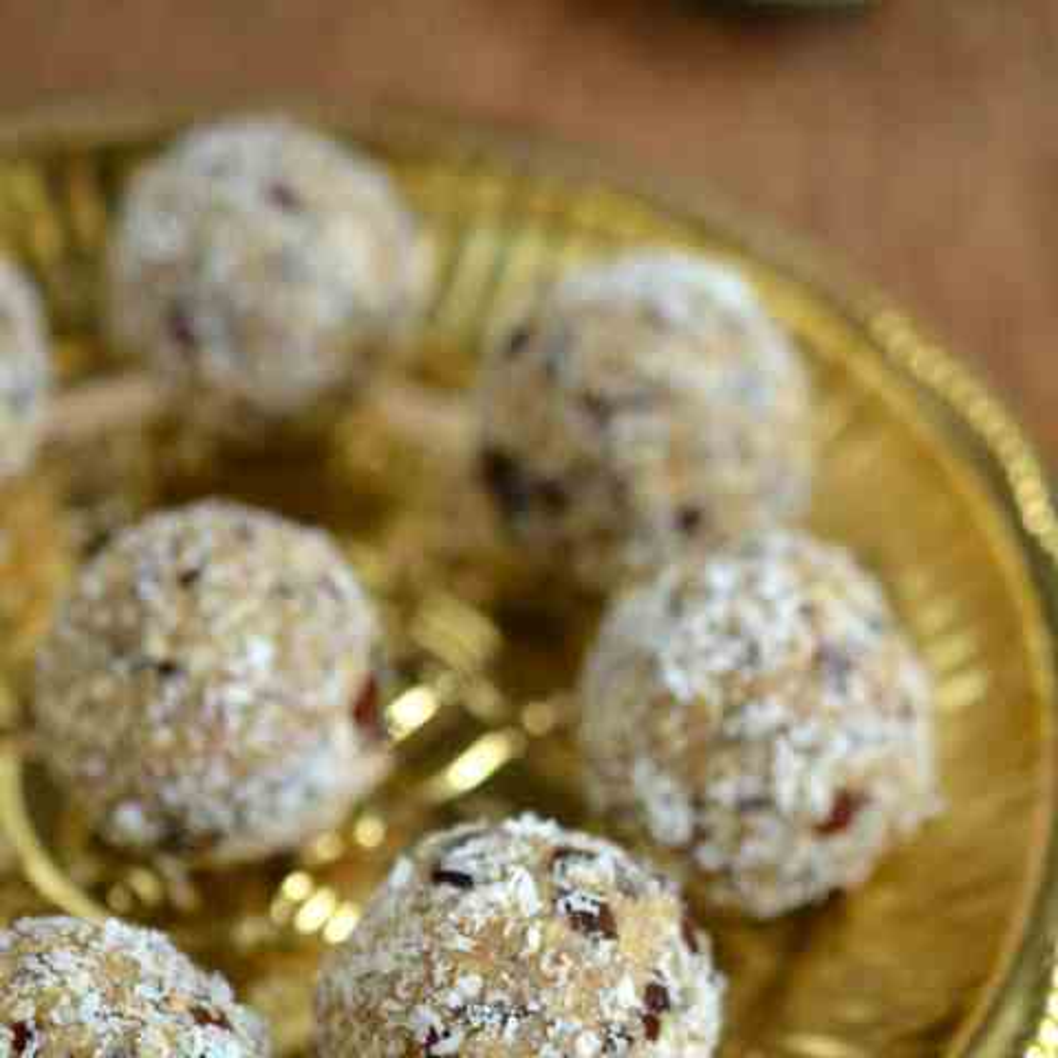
the energy ball at (761, 721) depth value: 27.9 centimetres
the point at (67, 117) compared to the point at (1043, 757), nearer: the point at (1043, 757)
distance from camera to the point at (18, 375): 30.7 centimetres
the point at (417, 818) depth from viewpoint: 30.5 centimetres
